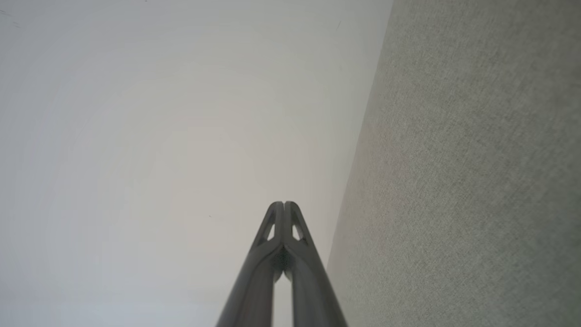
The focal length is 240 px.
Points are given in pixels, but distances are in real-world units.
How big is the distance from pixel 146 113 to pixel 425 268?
521 mm

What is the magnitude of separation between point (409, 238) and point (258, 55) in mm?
410

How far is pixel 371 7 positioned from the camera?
0.449 metres

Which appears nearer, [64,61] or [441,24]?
[441,24]

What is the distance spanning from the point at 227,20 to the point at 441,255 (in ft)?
1.541

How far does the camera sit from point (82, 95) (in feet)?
1.435

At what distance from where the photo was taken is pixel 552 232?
10.3 cm

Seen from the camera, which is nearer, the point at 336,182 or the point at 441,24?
the point at 441,24

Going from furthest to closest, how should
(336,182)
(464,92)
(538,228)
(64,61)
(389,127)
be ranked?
1. (336,182)
2. (64,61)
3. (389,127)
4. (464,92)
5. (538,228)

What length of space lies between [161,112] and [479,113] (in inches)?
19.89

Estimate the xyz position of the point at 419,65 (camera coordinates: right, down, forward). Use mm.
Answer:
(109, -83, 206)

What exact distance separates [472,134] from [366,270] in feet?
0.732

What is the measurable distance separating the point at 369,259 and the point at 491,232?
183mm

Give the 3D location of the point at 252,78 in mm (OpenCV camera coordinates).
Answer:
(-75, -171, 483)

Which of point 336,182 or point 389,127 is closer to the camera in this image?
point 389,127

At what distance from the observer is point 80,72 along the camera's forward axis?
0.419 m

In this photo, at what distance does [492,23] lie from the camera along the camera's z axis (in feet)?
0.438

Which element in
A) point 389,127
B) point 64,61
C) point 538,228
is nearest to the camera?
point 538,228

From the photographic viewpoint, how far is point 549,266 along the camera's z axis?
10.4cm

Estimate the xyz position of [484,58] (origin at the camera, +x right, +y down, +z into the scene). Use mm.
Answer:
(113, -61, 140)

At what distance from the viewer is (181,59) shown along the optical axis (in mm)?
444

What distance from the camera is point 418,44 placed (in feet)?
0.683

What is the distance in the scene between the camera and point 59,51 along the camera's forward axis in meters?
0.398
